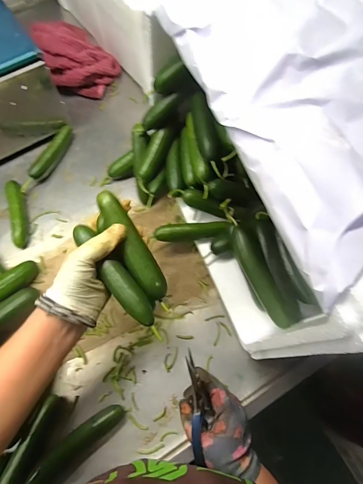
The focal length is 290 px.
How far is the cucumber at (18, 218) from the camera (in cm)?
52.3
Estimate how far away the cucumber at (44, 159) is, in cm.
57.1
